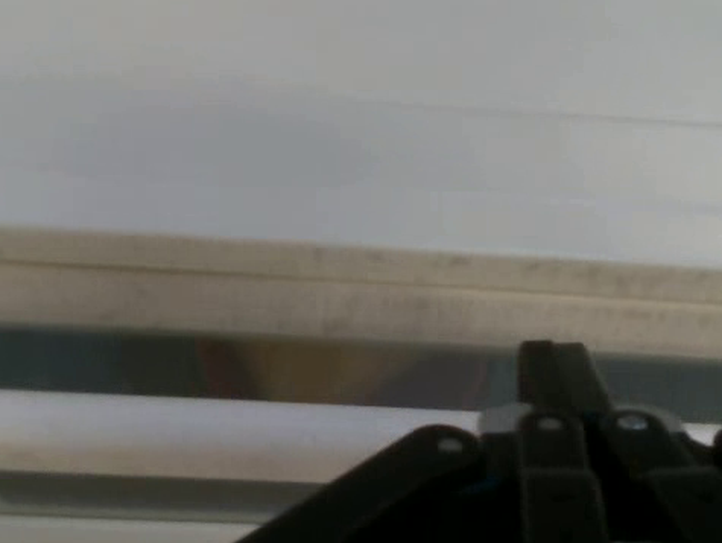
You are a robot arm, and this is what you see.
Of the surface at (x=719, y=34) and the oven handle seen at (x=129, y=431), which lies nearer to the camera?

The oven handle seen at (x=129, y=431)

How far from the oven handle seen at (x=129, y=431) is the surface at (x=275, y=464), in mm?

41 millimetres

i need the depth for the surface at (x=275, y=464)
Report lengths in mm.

261 millimetres

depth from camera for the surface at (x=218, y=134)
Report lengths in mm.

291 millimetres

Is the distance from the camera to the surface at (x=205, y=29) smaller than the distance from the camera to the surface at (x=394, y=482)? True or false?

False

